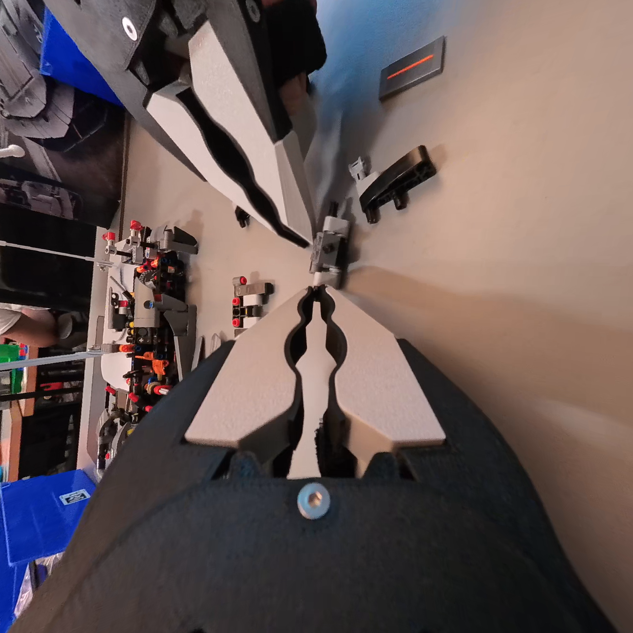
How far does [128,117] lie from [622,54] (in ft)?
1.983

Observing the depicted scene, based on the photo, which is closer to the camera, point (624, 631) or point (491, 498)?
point (491, 498)

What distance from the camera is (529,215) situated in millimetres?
105

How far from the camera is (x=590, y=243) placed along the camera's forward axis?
94 millimetres

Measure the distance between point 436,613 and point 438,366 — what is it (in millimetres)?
95

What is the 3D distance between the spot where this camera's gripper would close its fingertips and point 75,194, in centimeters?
48.9

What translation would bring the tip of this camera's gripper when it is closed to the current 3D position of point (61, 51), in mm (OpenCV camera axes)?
(-334, -331, 196)

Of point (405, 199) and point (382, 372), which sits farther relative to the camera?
point (405, 199)

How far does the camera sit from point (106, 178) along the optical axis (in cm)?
43.7

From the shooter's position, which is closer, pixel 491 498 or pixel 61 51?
pixel 491 498

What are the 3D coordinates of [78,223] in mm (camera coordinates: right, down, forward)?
(-860, -337, 960)

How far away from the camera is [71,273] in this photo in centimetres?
91.4

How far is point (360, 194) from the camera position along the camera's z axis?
14.8cm

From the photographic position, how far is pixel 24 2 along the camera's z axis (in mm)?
371

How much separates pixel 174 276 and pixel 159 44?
18.9cm

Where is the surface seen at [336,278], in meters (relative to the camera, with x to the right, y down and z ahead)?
(0.011, -0.022, 0.153)

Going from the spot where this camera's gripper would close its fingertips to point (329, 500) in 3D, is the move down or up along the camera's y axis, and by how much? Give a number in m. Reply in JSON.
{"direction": "down", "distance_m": 0.050}

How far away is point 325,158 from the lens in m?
0.172

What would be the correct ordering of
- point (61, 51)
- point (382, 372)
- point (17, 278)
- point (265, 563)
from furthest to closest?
1. point (17, 278)
2. point (61, 51)
3. point (382, 372)
4. point (265, 563)

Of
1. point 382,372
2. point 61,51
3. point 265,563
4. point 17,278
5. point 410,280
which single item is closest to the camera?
point 265,563

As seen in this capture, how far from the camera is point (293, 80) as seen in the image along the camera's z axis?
0.116m

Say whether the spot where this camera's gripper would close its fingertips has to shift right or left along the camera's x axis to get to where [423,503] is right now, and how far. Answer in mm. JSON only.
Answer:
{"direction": "right", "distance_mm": 19}

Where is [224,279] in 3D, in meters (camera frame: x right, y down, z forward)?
(-0.083, -0.033, 0.239)

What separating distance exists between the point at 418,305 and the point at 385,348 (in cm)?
5.0

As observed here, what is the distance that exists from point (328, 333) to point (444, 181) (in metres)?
0.092

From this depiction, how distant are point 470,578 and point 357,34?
0.243 meters

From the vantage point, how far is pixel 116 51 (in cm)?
10.9
